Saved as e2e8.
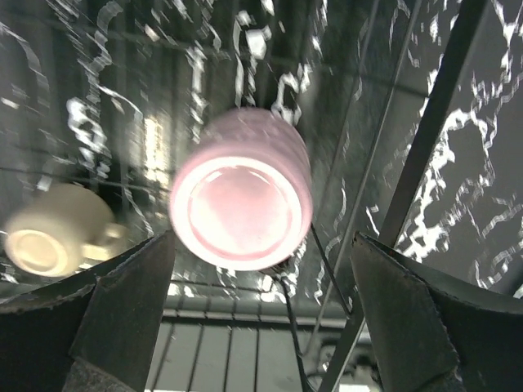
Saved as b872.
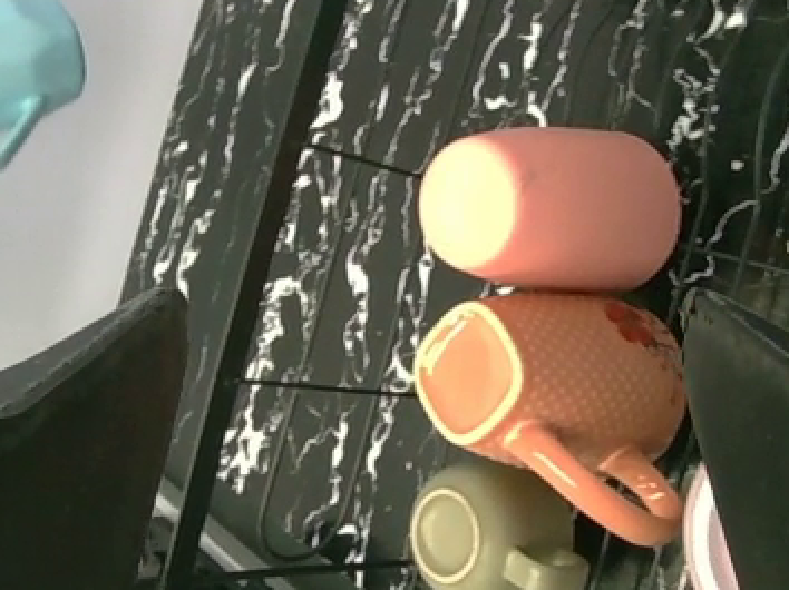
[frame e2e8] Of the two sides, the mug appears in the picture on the left.
